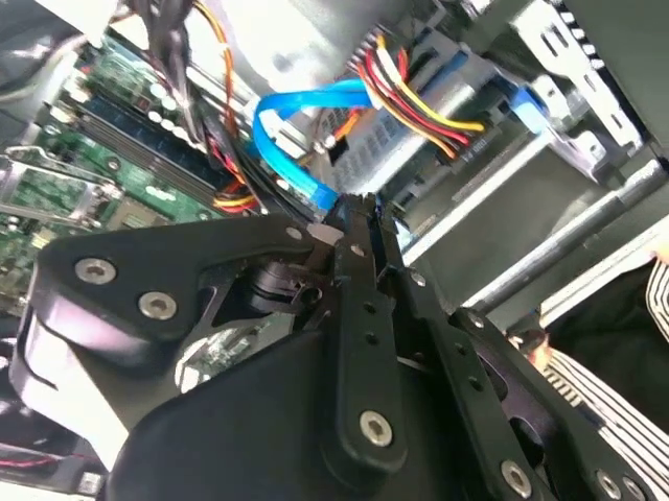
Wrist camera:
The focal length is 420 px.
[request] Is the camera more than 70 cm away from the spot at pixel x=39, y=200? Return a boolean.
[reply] false
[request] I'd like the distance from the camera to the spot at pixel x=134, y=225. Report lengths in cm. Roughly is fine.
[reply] about 34 cm
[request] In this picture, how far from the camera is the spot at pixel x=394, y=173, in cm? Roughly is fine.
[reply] about 19 cm
